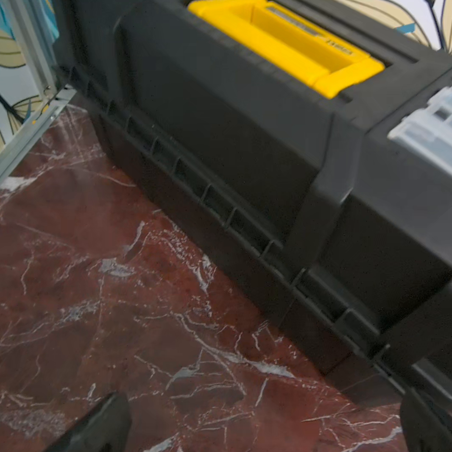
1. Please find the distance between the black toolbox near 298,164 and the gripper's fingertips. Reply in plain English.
Measured from the fingertips, the black toolbox near 298,164 is 3.9 inches away.
